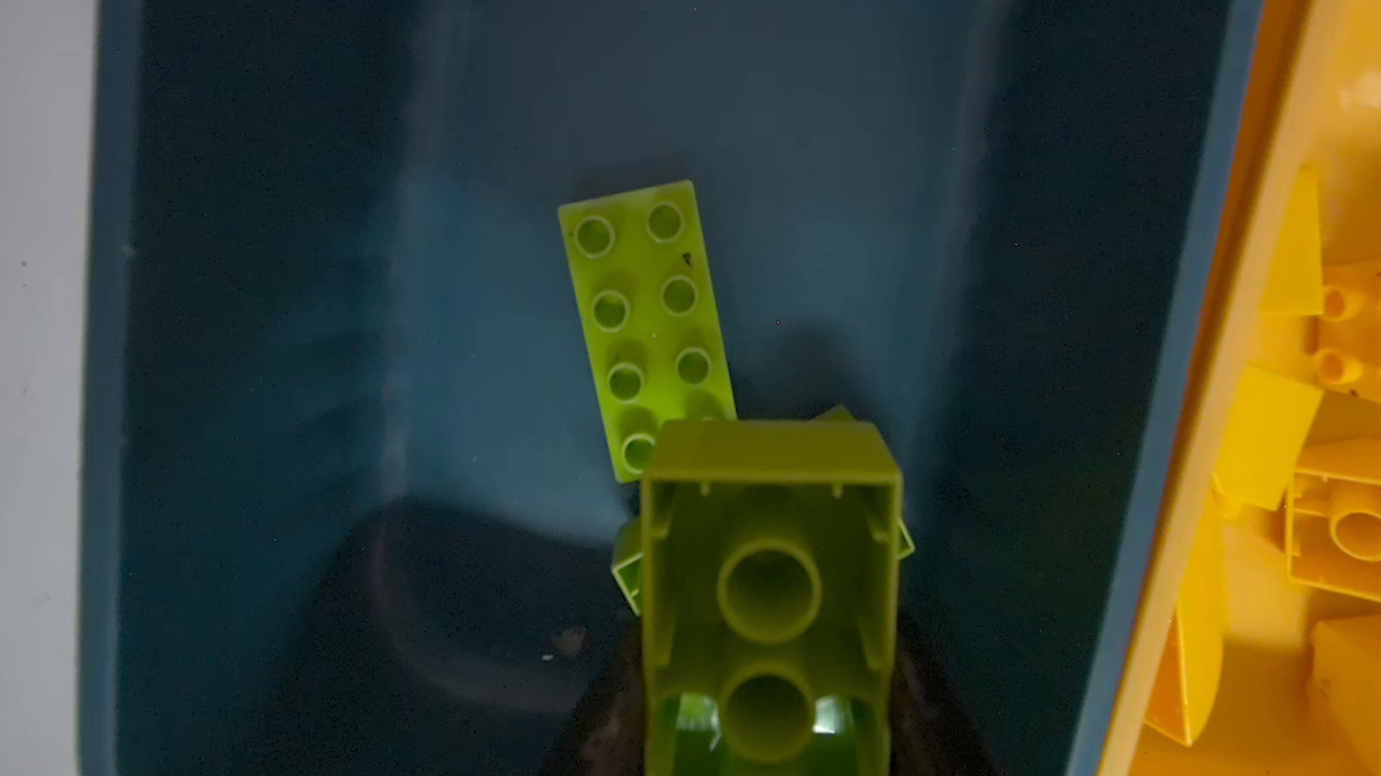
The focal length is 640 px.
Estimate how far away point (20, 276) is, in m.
0.147
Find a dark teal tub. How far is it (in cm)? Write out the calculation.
Pixel: (235, 232)
Edge pixels: (88, 306), (1200, 306)
Span in pixels = 1200 - 88 = 1112 px
True span ≈ 16.6 cm
Depth = focal length × true span / span in pixels = 640 × 16.6 / 1112 = 9.6 cm
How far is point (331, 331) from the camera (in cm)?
13.3
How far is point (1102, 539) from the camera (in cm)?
11.4
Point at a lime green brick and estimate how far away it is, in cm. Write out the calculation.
Pixel: (770, 603)
Edge pixels: (644, 646), (894, 646)
Span in pixels = 894 - 644 = 250 px
True span ≈ 3.1 cm
Depth = focal length × true span / span in pixels = 640 × 3.1 / 250 = 7.9 cm
